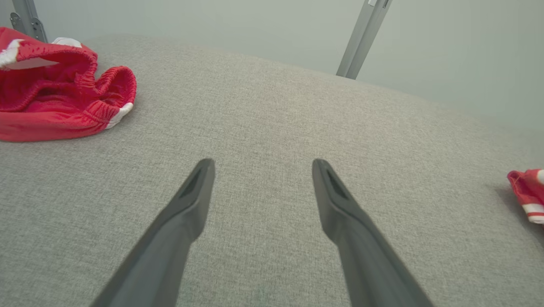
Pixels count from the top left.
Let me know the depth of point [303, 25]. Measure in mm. roughly 666 mm
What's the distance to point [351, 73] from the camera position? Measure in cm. roughly 75.8 cm
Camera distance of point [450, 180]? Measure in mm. roughly 267 mm
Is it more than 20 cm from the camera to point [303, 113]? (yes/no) yes
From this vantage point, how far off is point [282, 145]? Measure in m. roughly 0.247 m
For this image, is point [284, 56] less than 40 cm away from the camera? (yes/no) no
